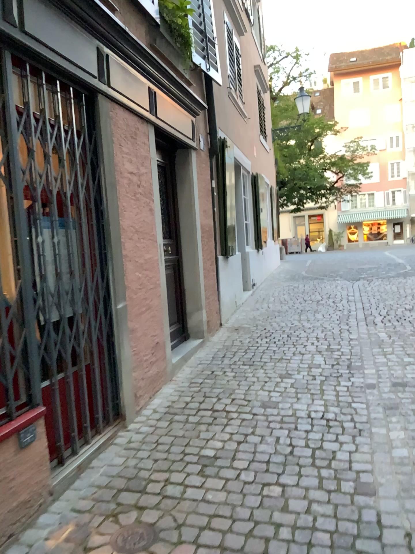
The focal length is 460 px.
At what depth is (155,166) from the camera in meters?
4.03

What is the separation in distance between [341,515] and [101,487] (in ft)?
3.78

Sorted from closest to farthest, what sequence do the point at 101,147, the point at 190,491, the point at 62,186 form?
the point at 190,491 → the point at 62,186 → the point at 101,147

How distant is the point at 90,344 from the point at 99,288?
36 centimetres

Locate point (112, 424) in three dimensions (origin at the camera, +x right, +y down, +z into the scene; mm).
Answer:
(-594, 965, 2914)

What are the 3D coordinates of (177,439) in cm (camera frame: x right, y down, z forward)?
(-18, 101, 278)

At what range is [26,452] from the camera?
2.05 m

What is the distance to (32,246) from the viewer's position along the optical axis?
230 centimetres

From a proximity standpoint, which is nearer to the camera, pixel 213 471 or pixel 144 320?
pixel 213 471

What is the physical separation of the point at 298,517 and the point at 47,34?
2.62m

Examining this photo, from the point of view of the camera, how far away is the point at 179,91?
444cm

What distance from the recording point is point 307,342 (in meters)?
4.69

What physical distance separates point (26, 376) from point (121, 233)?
1.20 m

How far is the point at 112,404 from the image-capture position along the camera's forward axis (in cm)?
305

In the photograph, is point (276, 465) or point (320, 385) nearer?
point (276, 465)

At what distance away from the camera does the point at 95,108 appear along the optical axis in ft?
9.66

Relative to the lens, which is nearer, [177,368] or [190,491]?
[190,491]

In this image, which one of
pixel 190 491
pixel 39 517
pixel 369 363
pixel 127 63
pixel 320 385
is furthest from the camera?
pixel 369 363

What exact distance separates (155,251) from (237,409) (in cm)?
140

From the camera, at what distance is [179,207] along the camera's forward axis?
4801mm

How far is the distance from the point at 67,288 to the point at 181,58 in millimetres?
2952

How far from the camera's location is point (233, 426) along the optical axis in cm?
291

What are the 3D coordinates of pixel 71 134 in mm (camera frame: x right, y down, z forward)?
(-789, -797, 2697)
